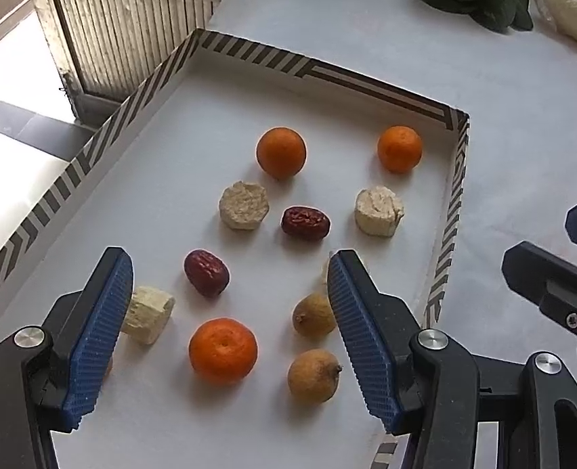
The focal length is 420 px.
Which of the spot at pixel x=20, y=30 or the spot at pixel x=79, y=223 is the shorter distance from the camera?
In the comparison between the spot at pixel x=20, y=30 and the spot at pixel x=79, y=223, the closer to the camera is the spot at pixel x=79, y=223.
Taking depth into account, what's the distance between the spot at pixel x=472, y=373 and the striped tray @ x=450, y=231 in centimeters?
Straight-line distance, the spot at pixel x=472, y=373 to the striped tray @ x=450, y=231: 17.5 cm.
So how far away from us is the striped tray @ x=450, y=231 in this picture in centimeters?
In this image, the depth of the striped tray @ x=450, y=231 is roughly 23.7 cm.
In terms of distance to the camera, which is greater: the spot at pixel x=393, y=342 or the spot at pixel x=5, y=91?
Measured from the camera, the farther of the spot at pixel x=393, y=342 and the spot at pixel x=5, y=91 is the spot at pixel x=5, y=91.
Along the viewing direction, how far away is the spot at pixel x=472, y=373 in centimeters?
The spot at pixel x=472, y=373 has a depth from the camera of 7.5 cm.
What depth does the camera see the spot at pixel x=244, y=93 at in centimeters?
From the look of it, the spot at pixel x=244, y=93 is 30.8 cm from the camera.
How far back from the lens is the spot at pixel x=403, y=135 in centimeters?
Measured from the camera, the spot at pixel x=403, y=135 is 26.9 cm away.
